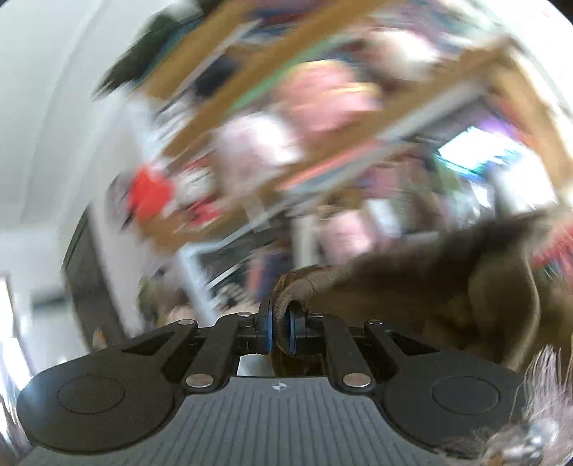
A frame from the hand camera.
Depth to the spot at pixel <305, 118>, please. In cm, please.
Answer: 44 centimetres.
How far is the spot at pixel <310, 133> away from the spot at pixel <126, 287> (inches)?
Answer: 55 inches.
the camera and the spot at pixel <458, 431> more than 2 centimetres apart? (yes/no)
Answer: Yes.
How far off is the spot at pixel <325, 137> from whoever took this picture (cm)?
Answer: 44 centimetres.
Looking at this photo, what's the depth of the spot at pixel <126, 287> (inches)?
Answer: 54 inches.
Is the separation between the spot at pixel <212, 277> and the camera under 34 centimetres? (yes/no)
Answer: No.
